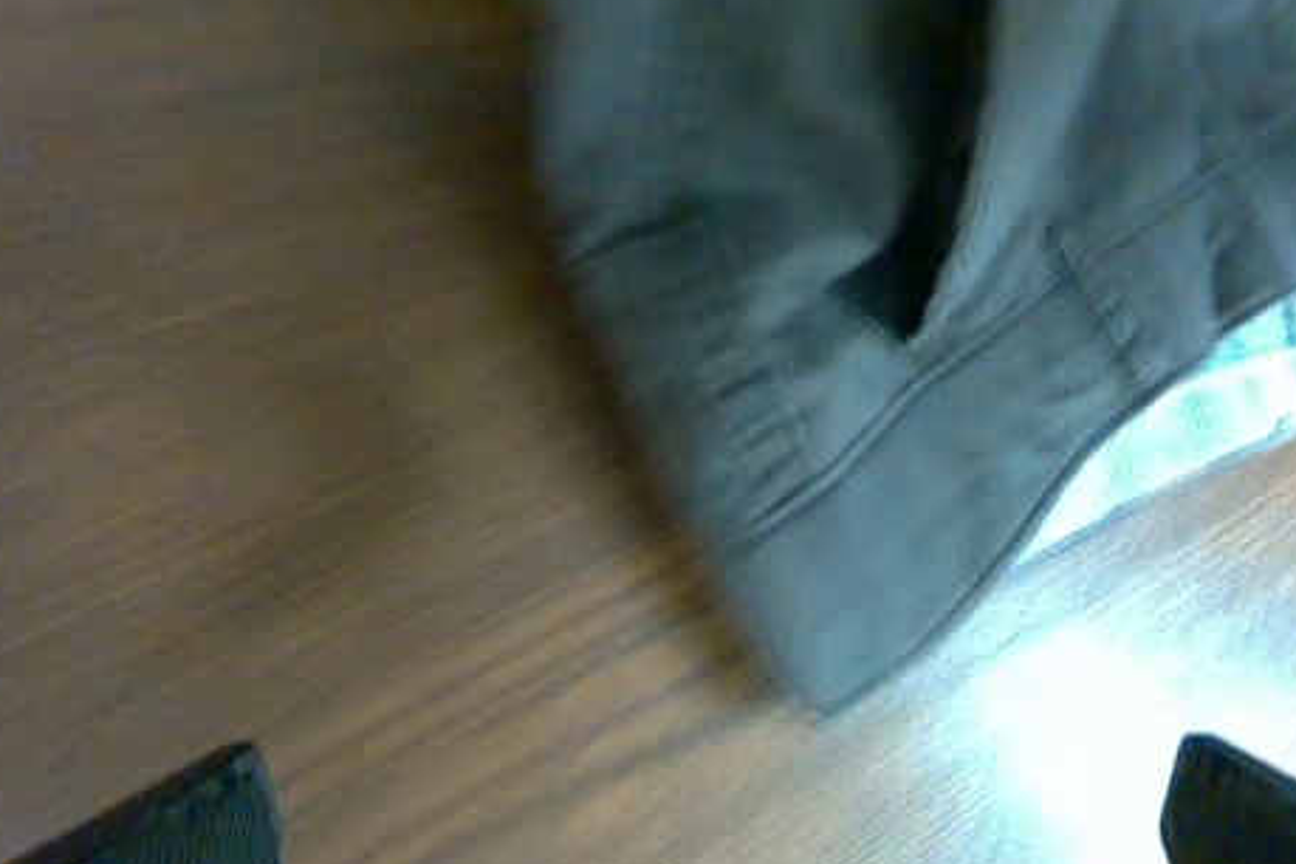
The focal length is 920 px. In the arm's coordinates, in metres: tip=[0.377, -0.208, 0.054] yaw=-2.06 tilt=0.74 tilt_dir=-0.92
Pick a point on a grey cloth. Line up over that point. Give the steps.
Grey cloth: pixel (941, 182)
Spot straight below the gripper: (581, 734)
Error right in the picture ≈ 0.073 m
Error up in the picture ≈ 0.115 m
Picture right, in the arm's axes = (cos(yaw), sin(yaw)) = (cos(-2.06), sin(-2.06)) = (-0.470, -0.883)
Picture up, in the arm's axes = (-sin(yaw), cos(yaw)) = (0.883, -0.470)
Move = error right × picture right + error up × picture up = 0.073 × (-0.470, -0.883) + 0.115 × (0.883, -0.470) = (0.067, -0.119) m
Goal = tip + move = (0.377, -0.208) + (0.067, -0.119) = (0.444, -0.327) m
Distance to move = √(0.067² + (-0.119)²) = 0.137 m
Already lined up (within 0.02 m)? 0.137 ≥ 0.02, so no
